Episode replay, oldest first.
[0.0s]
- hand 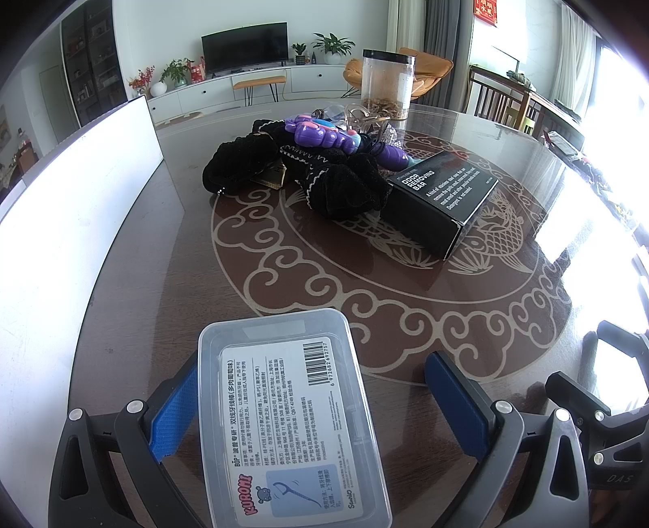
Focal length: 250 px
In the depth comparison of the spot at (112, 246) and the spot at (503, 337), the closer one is the spot at (503, 337).
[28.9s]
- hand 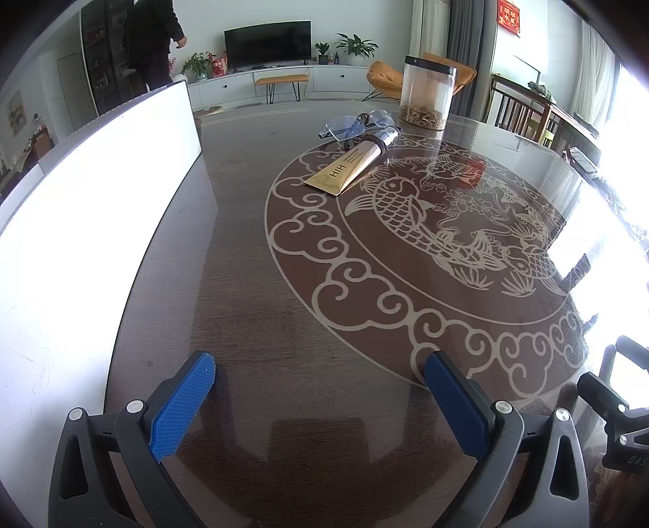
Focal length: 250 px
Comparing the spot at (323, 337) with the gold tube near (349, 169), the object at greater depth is the gold tube near (349, 169).
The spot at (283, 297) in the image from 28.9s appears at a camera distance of 5.5 in.
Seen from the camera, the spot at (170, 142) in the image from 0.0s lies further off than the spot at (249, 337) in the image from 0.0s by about 8.7 in.
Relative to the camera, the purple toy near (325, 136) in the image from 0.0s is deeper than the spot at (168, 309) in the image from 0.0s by 0.9 in.
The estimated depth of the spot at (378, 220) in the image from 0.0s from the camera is 7.0 in.
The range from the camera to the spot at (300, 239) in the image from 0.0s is 6.5 in.
